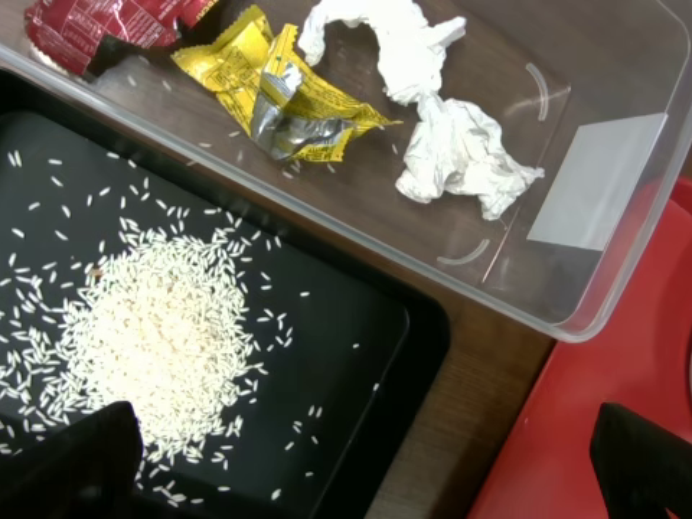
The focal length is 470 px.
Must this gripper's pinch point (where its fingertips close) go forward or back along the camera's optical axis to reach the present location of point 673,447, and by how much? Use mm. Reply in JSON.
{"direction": "back", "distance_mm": 25}

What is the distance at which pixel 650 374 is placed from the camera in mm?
348

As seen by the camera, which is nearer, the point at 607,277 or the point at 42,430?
the point at 607,277

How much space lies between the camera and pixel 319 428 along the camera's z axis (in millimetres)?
288

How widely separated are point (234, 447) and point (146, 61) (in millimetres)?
219

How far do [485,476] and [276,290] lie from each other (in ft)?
0.652

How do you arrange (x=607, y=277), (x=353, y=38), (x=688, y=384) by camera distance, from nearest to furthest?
(x=607, y=277) → (x=353, y=38) → (x=688, y=384)

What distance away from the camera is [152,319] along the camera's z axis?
26.0 cm

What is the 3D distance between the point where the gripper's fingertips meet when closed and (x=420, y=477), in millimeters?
247

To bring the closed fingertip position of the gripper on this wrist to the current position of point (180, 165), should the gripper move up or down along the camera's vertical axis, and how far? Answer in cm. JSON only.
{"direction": "up", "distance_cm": 8.3}

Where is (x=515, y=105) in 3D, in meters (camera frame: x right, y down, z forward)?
(0.112, -0.102, 0.303)

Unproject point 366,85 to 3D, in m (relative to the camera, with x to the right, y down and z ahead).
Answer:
(0.013, -0.103, 0.278)

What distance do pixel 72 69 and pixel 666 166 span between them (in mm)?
293

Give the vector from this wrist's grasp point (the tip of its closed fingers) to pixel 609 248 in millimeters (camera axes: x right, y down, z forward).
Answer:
(127, -39, 131)

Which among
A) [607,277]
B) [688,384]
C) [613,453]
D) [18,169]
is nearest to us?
[613,453]

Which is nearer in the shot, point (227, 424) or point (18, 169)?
point (18, 169)

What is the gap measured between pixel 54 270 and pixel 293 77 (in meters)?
0.157

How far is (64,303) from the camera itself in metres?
0.249

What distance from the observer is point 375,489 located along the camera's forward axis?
265 millimetres

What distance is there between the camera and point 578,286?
0.227 metres

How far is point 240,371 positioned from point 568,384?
23.2cm

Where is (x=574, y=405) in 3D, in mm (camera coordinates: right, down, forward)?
(168, 108, 333)

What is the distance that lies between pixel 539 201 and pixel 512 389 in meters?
0.132

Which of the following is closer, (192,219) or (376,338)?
(192,219)

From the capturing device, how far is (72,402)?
0.255 m

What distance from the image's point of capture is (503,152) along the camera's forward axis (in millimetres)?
278

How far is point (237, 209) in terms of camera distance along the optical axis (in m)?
0.263
